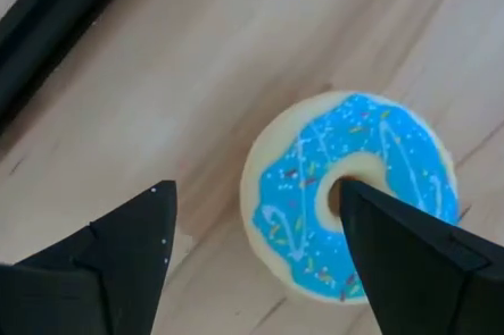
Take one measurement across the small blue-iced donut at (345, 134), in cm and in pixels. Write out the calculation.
Real span ≈ 7.7 cm
Edge pixels: (263, 259), (422, 120)
Span in pixels = √((422 − 263)² + (259 − 120)²) = 211 px
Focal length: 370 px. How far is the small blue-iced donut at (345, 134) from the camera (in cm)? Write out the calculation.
Depth = focal length × real span / span in pixels = 370 × 7.7 / 211 = 13.5 cm
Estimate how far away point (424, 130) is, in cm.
13.2
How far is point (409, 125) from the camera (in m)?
0.13
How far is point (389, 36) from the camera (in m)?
0.16
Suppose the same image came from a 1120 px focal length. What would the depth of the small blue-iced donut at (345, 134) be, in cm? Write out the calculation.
Depth = focal length × real span / span in pixels = 1120 × 7.7 / 211 = 40.9 cm
